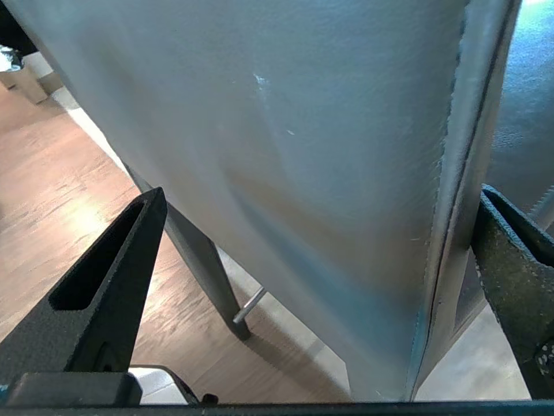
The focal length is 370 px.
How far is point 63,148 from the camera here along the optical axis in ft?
4.525

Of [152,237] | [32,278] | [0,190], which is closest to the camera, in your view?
[152,237]

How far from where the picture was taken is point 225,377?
75.0 centimetres

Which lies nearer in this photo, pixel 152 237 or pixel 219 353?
pixel 152 237

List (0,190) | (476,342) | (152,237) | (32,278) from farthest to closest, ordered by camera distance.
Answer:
(0,190) > (32,278) > (476,342) > (152,237)

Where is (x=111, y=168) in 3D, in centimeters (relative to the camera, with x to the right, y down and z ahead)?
(-54.2, -12.9, 123.6)

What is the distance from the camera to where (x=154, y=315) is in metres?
0.876

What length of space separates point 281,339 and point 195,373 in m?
0.189

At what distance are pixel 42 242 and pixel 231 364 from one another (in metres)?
0.710

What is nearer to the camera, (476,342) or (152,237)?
(152,237)

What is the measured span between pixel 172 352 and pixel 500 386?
25.28 inches

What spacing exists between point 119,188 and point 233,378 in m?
0.704

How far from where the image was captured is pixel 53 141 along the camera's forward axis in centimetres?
142.8

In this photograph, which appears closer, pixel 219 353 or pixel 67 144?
pixel 219 353

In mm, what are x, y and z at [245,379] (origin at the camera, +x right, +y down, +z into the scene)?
(-62, 339, 739)

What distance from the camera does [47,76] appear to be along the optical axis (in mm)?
1640

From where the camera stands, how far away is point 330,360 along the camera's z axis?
0.736 meters

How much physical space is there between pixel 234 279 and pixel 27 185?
0.882m

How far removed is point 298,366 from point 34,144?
1333 mm

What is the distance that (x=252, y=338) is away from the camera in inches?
31.00

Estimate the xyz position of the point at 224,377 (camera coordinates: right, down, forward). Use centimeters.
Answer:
(-10.5, 33.9, 75.0)

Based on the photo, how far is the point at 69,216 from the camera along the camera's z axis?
3.724ft

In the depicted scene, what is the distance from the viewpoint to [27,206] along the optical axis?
1.222m
